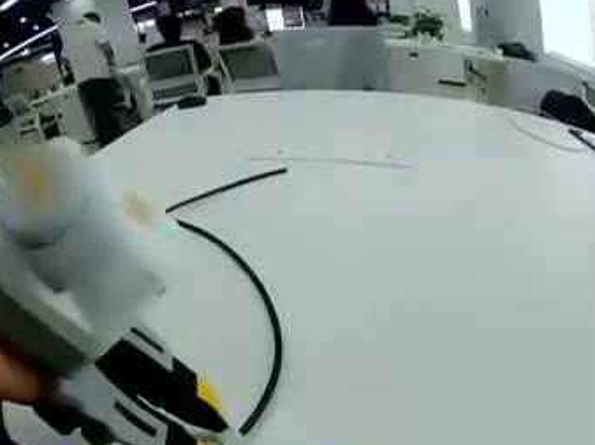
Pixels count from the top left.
Input: What distance separates the gland seen at (233, 444) from the spot at pixel (463, 280) (cm)? Just the number.
Output: 27.7
Input: camera to the gland seen at (233, 444) longer than camera to the spot at pixel (463, 280)?
Output: No
Input: Now find how far the spot at pixel (178, 97) is from the spot at pixel (326, 180). [cm] Just the number.
Output: 276.5
Input: Tell me the distance between the camera and the spot at pixel (308, 222). [cm] Just the number.
Output: 46.1
Input: How far does the spot at pixel (388, 442) lie from the point of view of this shot (cm)? Just the number.
Output: 21.9
Input: What is the true 3D distance from the spot at pixel (437, 226) to the spot at pixel (388, 442) (cm)? Just the number.
Output: 29.0
Input: Depth of the spot at pixel (437, 226) from the viewer (cm)? Just the number.
Output: 44.6
